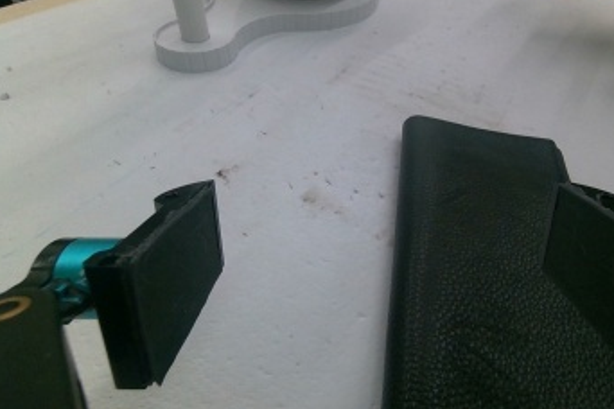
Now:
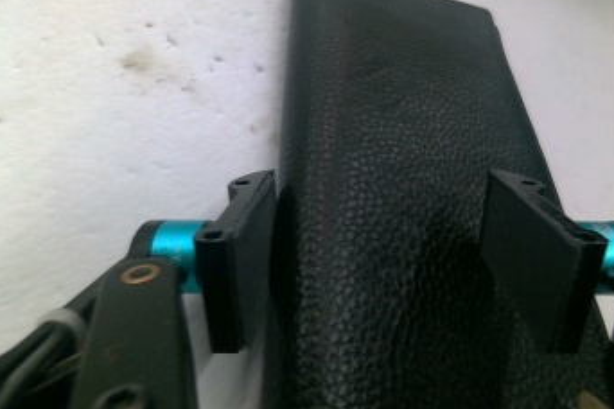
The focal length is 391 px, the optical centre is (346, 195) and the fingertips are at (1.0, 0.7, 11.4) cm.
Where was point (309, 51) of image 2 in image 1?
[411, 186]
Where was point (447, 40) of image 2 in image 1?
[515, 169]
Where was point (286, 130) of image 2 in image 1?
[397, 239]
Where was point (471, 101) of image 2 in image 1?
[531, 214]
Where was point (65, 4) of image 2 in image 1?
[273, 166]
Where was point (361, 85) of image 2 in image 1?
[446, 208]
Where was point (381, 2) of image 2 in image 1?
[463, 145]
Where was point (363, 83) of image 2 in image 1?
[447, 207]
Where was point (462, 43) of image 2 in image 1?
[526, 170]
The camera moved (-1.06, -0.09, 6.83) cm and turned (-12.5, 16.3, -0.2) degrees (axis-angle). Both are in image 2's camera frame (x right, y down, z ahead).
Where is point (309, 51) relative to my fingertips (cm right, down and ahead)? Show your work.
In image 1: (411, 186)
Lens distortion: small
With the camera's turn undone = (411, 186) rotated by (12.5, -16.3, 0.2) degrees = (299, 99)
Disparity in y = 99 - 51 = 48 px
Pixels from centre = 99 - 195 = -96 px
Depth = (focal length · move down - pixels from centre · move ahead) / disparity = (391 · (-0.09) - (-96) · 6.83) / 48 = (-35.19 - (-655.68)) / 48 = 620.49 / 48 = 12.9 cm
Right of the camera = (x - centre x) · depth / focal length = (309 - 346) · 12.9 / 391 = -1.2 cm
Down from the camera = (y - centre y) · depth / focal length = (51 - 195) · 12.9 / 391 = -4.8 cm
Offset = (right, down, depth) - fingertips = (-1.2, -4.8, 12.9) - (1.0, 0.7, 11.4) = (-2.2, -5.5, 1.5) cm
Is that point where the fingertips would close? no
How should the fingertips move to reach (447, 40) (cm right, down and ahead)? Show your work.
In image 1: (515, 169)
Lens distortion: small
With the camera's turn undone = (515, 169) rotated by (12.5, -16.3, 0.2) degrees = (398, 86)
Disparity in x = 398 - 447 = -49 px
Pixels from centre = 398 - 346 = 52 px
Depth = (focal length · move right - pixels from centre · move ahead) / disparity = (391 · (-1.06) - 52 · 6.83) / (-49) = (-414.46 - 355.16) / (-49) = -769.62 / (-49) = 15.7 cm
Right of the camera = (x - centre x) · depth / focal length = (447 - 346) · 15.7 / 391 = 4.1 cm
Down from the camera = (y - centre y) · depth / focal length = (40 - 195) · 15.7 / 391 = -6.2 cm
Offset = (right, down, depth) - fingertips = (4.1, -6.2, 15.7) - (1.0, 0.7, 11.4) = (3.1, -6.9, 4.3) cm
Is that point where the fingertips would close? no
